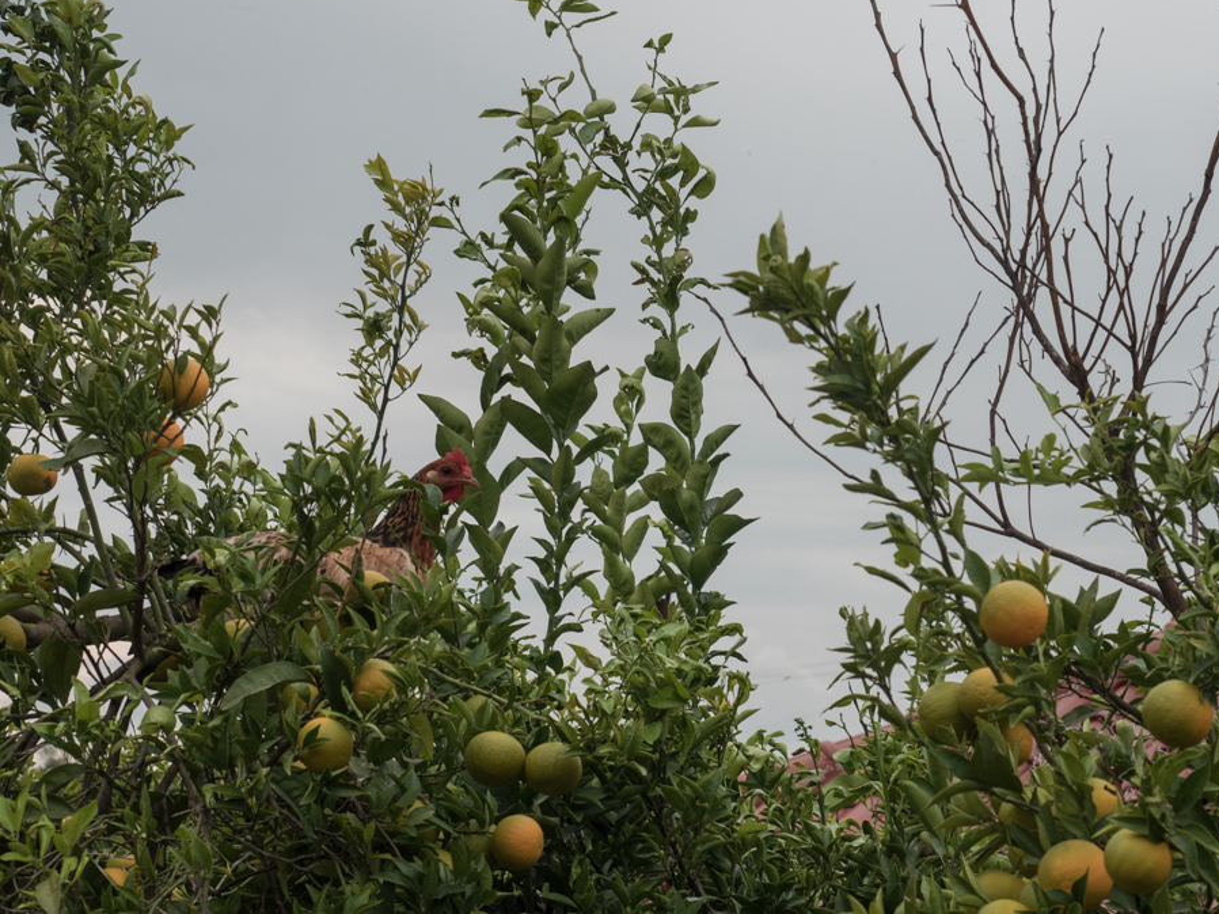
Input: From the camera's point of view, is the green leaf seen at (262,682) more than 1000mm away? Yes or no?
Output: Yes
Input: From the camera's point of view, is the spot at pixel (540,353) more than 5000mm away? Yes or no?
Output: No
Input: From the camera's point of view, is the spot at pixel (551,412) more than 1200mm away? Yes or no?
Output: Yes
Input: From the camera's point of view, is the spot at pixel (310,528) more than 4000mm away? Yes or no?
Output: No
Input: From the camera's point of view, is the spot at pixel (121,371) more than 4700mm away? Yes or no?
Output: No
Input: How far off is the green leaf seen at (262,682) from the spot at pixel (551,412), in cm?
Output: 60.2cm
